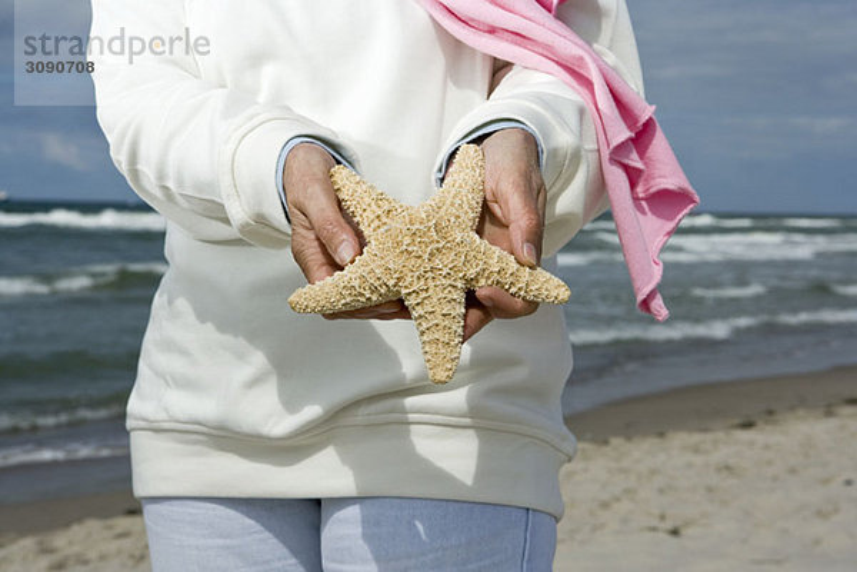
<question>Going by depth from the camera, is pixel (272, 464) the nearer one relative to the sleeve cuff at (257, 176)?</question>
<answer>Nope</answer>
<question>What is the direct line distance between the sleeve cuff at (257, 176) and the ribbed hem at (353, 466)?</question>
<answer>0.32 m</answer>
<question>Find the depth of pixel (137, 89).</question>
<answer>1.41 m</answer>
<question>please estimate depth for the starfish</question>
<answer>1.30 m</answer>
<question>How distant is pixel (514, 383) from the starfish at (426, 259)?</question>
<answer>0.23 m</answer>
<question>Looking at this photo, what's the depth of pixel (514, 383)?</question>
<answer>1.47 m</answer>
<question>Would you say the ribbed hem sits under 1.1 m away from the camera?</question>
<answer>Nope</answer>
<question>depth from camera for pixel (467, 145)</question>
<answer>1.32 m</answer>
